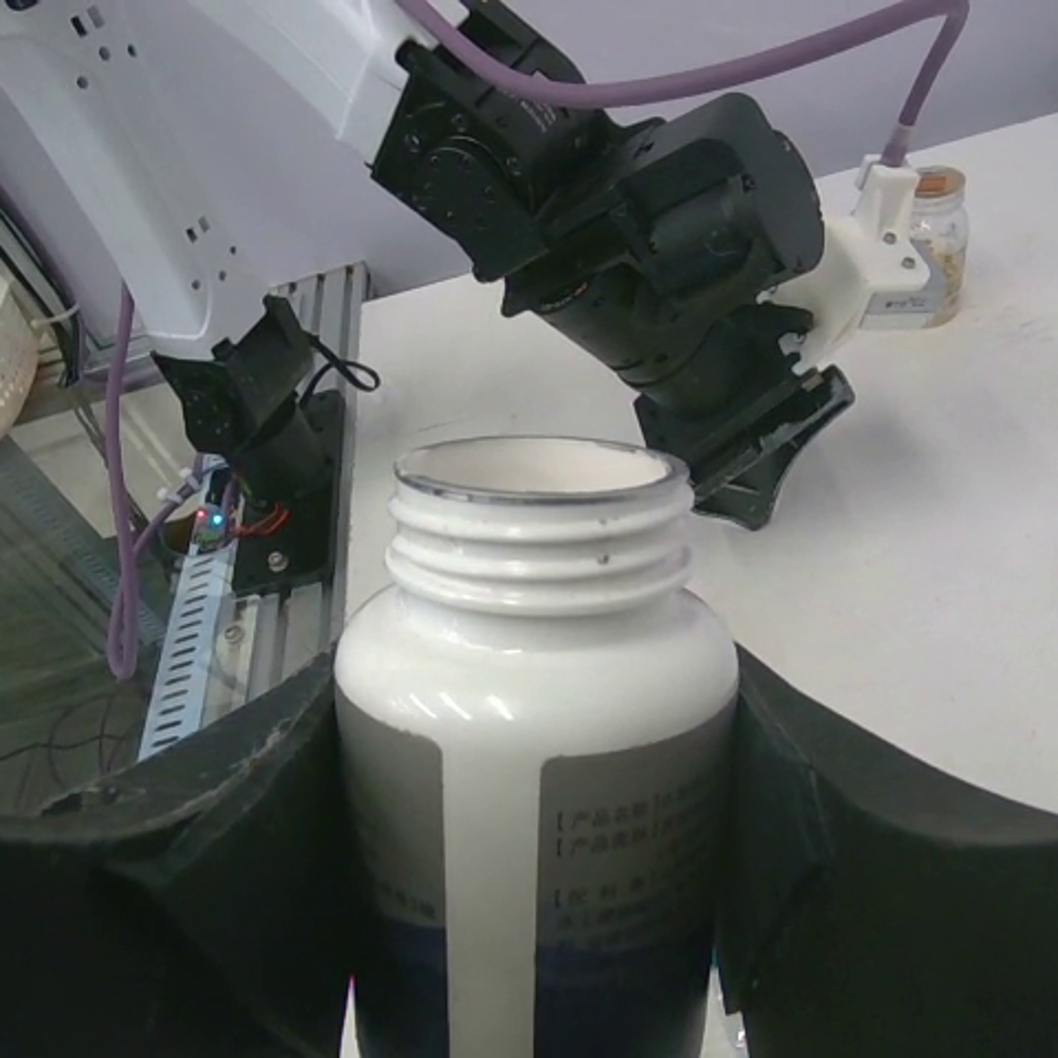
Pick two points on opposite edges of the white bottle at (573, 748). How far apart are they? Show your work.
Real size ≈ 4.5 cm
Opposite edges: (344, 748), (726, 748)
Size in the image = 726 - 344 = 382 px
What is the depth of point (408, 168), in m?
0.331
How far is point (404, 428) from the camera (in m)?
0.651
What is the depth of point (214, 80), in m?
0.711
